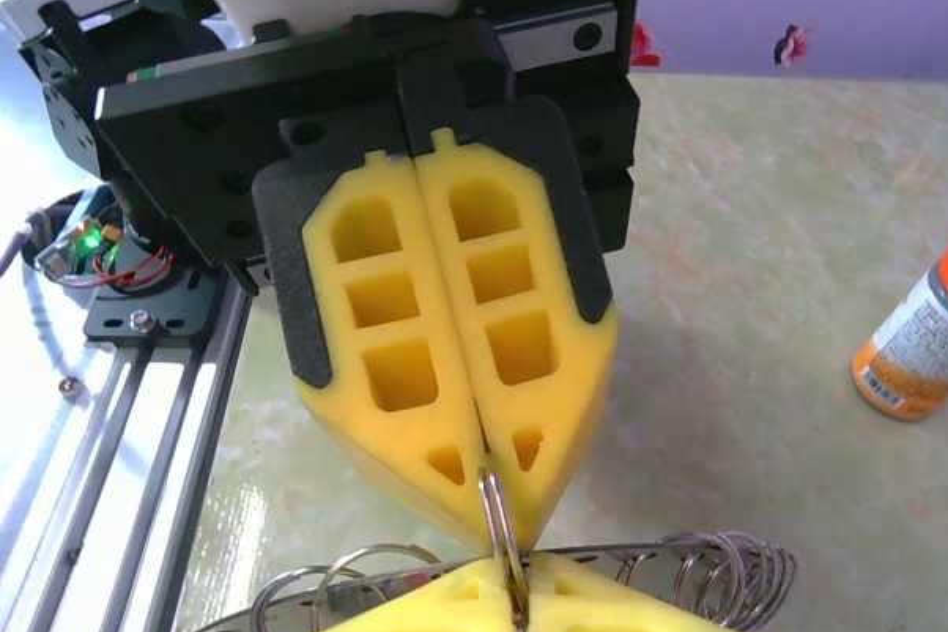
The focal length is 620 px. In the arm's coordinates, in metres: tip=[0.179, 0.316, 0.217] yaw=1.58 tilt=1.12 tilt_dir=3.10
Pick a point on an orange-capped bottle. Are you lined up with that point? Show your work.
Orange-capped bottle: pixel (947, 330)
Going straight down, the gripper lands: below the picture
Offset right in the picture ≈ 0.232 m
Offset up in the picture ≈ 0.167 m
Picture right, in the arm's axes = (cos(yaw), sin(yaw)) = (cos(1.58), sin(1.58)) = (-0.009, 1.000)
Picture up, in the arm's axes = (-sin(yaw), cos(yaw)) = (-1.000, -0.009)
Move = offset right × picture right + offset up × picture up = 0.232 × (-0.009, 1.000) + 0.167 × (-1.000, -0.009) = (-0.169, 0.230) m
Goal = tip + move = (0.179, 0.316) + (-0.169, 0.230) = (0.010, 0.546) m
Length of the move = √((-0.169)² + 0.230²) = 0.285 m
Lined up (within 0.02 m)? 0.285 ≥ 0.02, so no
